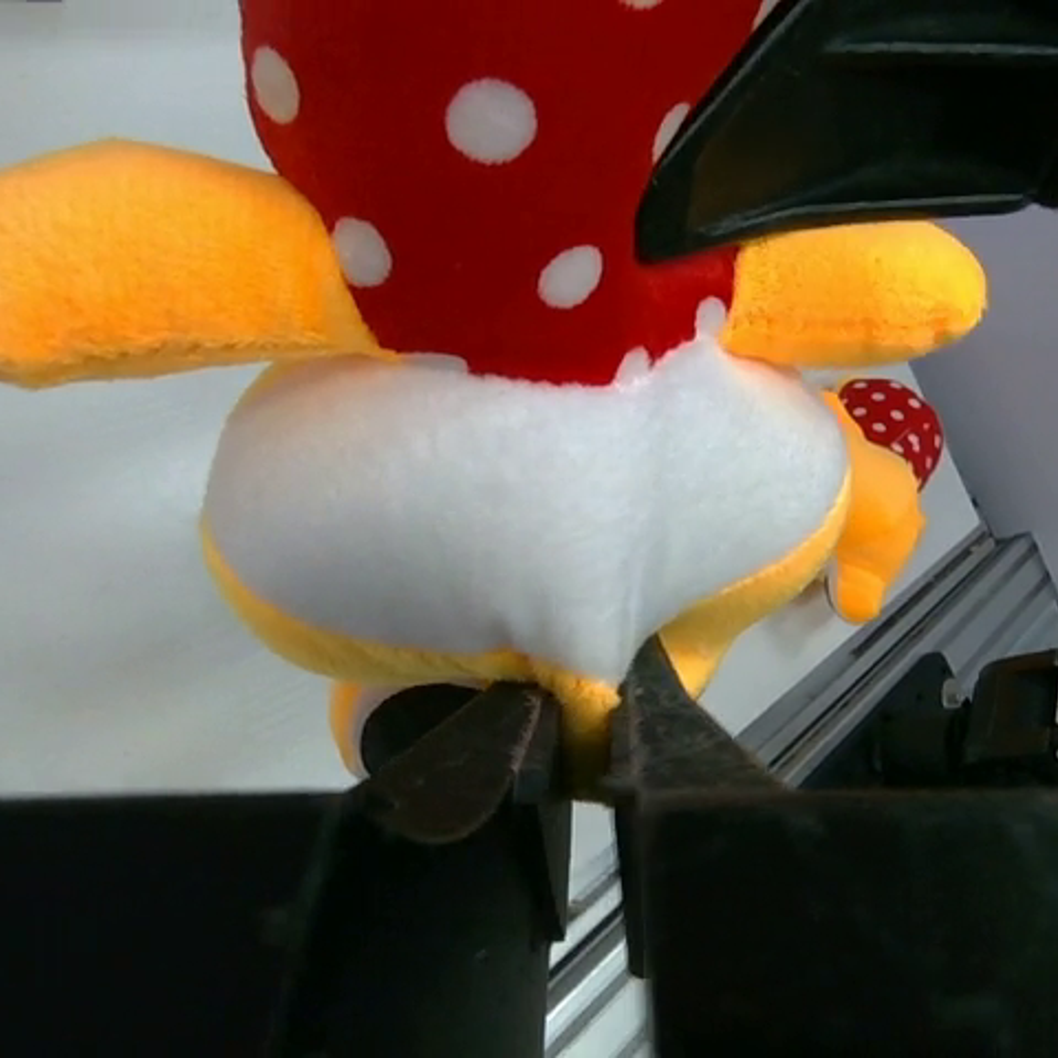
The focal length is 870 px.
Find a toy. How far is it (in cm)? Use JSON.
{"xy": [521, 452], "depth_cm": 10.3}
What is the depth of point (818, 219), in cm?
12.7
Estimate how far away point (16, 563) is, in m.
0.309
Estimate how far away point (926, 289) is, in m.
0.130
